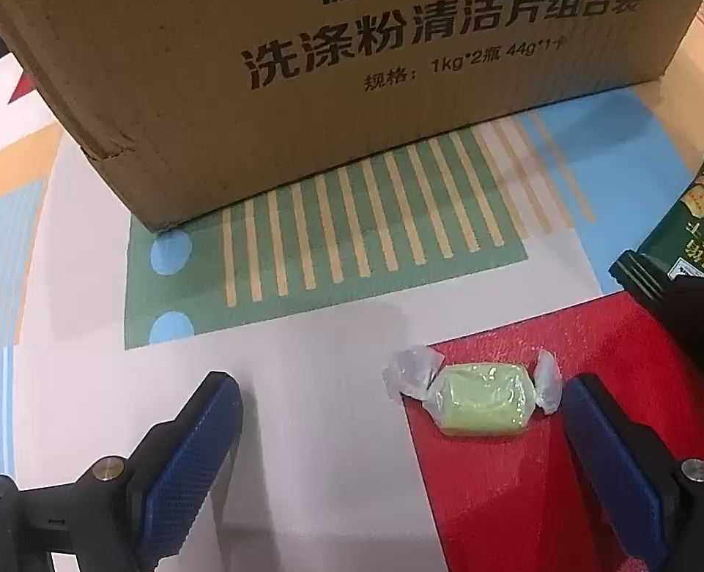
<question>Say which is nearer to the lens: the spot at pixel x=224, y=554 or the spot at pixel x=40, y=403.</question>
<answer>The spot at pixel x=224, y=554</answer>
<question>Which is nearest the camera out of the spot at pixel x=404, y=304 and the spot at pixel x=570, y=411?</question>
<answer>The spot at pixel x=570, y=411</answer>
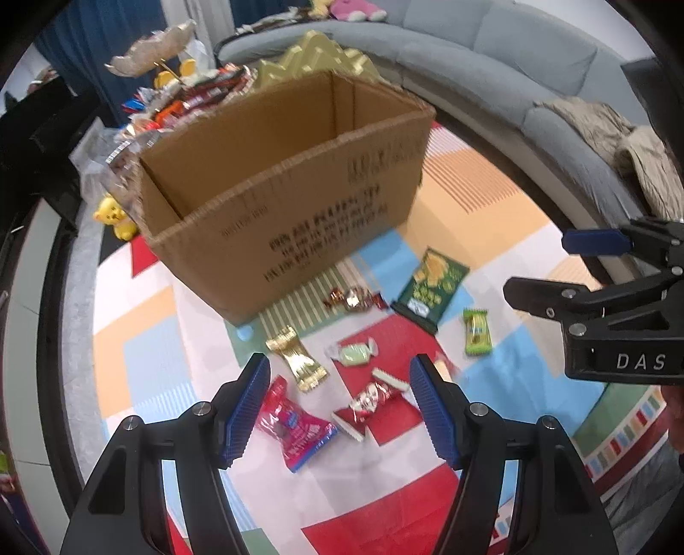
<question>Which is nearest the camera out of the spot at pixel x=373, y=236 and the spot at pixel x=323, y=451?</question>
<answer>The spot at pixel x=323, y=451</answer>
